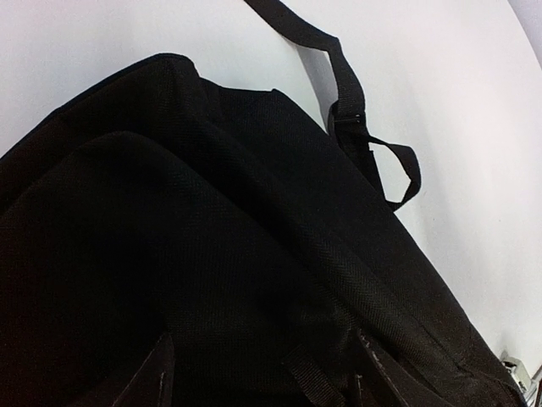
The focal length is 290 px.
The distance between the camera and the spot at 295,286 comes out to 0.118 meters.
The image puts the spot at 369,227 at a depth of 0.138 meters.
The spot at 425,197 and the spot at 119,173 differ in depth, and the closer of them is the spot at 119,173.
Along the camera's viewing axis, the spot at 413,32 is 0.241 meters out.
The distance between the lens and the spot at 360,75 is 0.214 meters.
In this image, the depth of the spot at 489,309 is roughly 0.234 meters.
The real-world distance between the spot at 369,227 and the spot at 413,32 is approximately 0.239 meters.
